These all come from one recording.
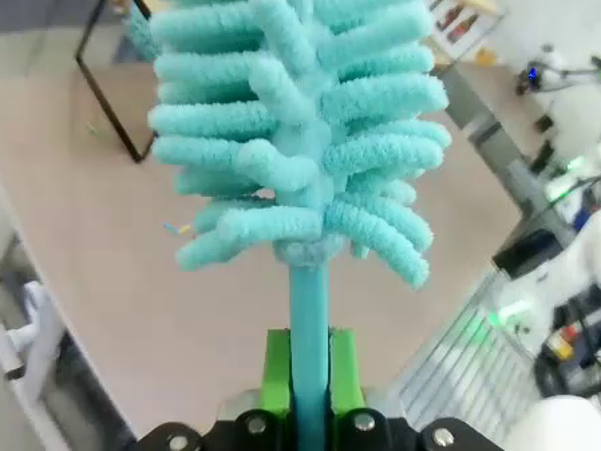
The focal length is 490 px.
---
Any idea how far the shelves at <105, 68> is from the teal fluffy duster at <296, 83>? roughly 0.633 m
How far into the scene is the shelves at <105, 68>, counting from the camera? roughly 0.642 m
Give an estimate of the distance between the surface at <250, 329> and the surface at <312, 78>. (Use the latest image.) roughly 0.480 m
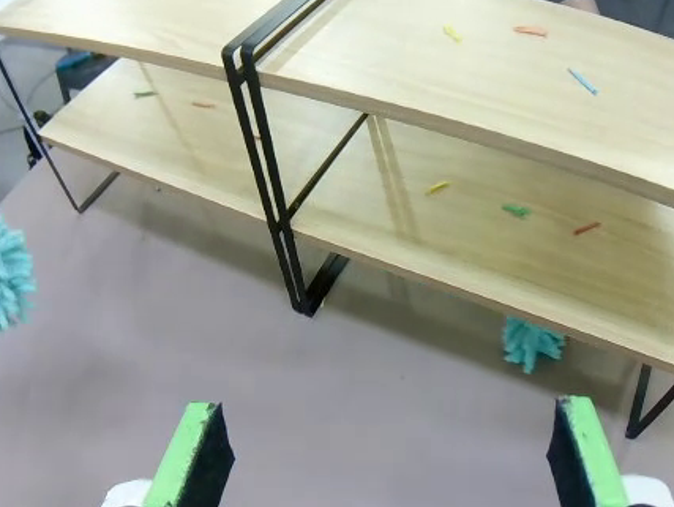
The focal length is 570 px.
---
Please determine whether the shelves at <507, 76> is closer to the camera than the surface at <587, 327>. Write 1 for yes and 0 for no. 1
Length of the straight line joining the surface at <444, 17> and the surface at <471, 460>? roughly 0.426 m
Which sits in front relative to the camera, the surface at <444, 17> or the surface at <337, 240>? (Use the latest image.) the surface at <444, 17>
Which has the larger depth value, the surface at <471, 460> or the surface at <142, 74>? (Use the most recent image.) the surface at <142, 74>
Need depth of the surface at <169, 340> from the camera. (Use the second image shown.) roughly 0.674 m
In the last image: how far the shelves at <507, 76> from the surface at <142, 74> roughly 0.552 m
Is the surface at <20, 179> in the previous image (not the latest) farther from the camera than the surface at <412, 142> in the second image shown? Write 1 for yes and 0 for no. 0
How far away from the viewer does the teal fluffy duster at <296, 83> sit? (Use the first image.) roughly 0.110 m
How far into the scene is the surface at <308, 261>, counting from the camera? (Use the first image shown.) roughly 0.123 m
